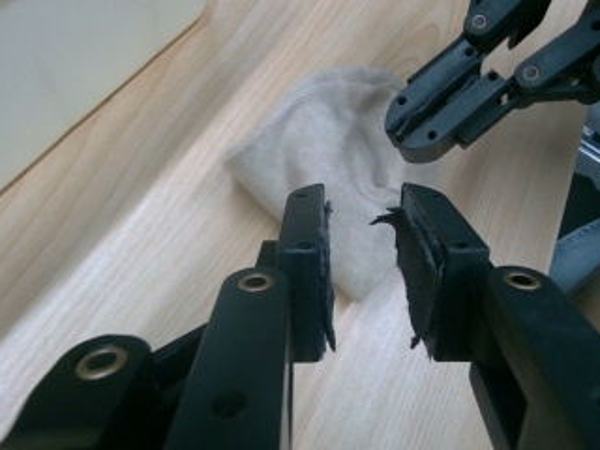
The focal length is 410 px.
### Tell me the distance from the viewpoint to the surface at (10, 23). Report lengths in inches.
about 5.1 inches

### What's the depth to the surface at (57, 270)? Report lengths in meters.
about 0.168 meters

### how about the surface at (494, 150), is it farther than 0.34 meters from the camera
no

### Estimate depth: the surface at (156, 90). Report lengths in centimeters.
about 20.5 centimeters

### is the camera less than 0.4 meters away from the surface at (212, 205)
yes

